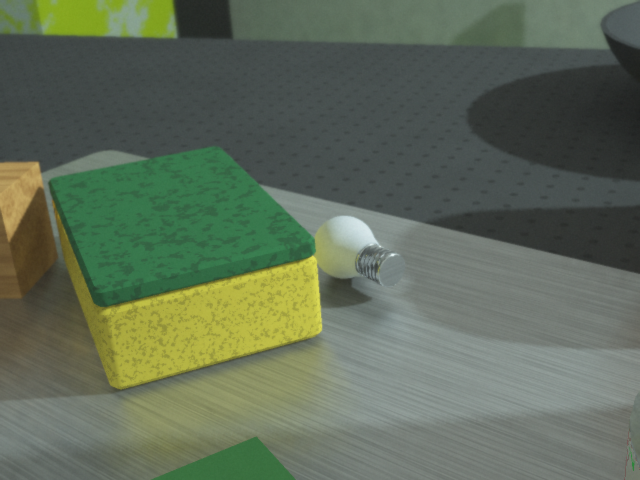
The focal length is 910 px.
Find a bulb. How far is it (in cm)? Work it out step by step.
Pixel: (356, 252)
Opposite edges: (339, 277), (373, 238)
Apparent span = √((373 - 339)² + (277 - 238)²) = 52 px
Actual span ≈ 1.8 cm
Depth = focal length × actual span / apparent span = 910 × 1.8 / 52 = 31.5 cm
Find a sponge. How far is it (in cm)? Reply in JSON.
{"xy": [183, 264], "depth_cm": 25.7}
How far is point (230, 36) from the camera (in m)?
4.602
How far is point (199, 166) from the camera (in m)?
0.332
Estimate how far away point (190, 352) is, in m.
0.264
